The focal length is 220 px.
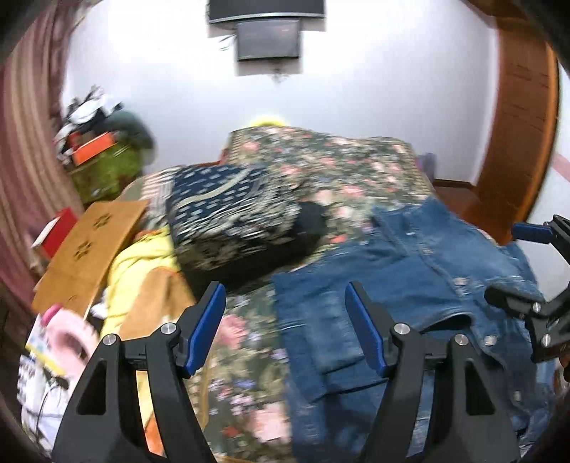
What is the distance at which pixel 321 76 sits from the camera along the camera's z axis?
3.770 ft

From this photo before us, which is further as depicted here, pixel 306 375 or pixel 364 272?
pixel 364 272

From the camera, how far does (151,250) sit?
0.373 m

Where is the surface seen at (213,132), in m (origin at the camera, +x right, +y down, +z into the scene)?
(-0.494, -0.674, 1.344)

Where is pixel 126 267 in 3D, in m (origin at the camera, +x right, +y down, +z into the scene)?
(-0.298, 0.070, 0.328)

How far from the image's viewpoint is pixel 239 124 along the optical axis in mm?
1333

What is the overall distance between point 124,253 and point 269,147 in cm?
50.7

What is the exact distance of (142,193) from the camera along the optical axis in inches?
32.10

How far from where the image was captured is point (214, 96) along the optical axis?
1.182 metres

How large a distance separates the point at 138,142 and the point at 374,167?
1.483 metres

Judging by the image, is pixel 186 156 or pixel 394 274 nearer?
pixel 394 274

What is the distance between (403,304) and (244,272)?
0.247 meters

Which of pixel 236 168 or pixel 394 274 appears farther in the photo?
pixel 236 168

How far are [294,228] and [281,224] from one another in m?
0.023

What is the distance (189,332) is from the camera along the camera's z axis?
0.235 ft

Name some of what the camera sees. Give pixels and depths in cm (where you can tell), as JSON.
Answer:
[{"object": "yellow blanket", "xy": [142, 256], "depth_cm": 35.7}, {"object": "cardboard box", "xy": [89, 249]}, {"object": "floral bedspread", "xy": [338, 167], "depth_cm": 66.9}, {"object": "blue denim jacket", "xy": [409, 267], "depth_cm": 30.5}]

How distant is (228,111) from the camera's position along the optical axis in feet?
4.153

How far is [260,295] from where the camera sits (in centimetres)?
35.7
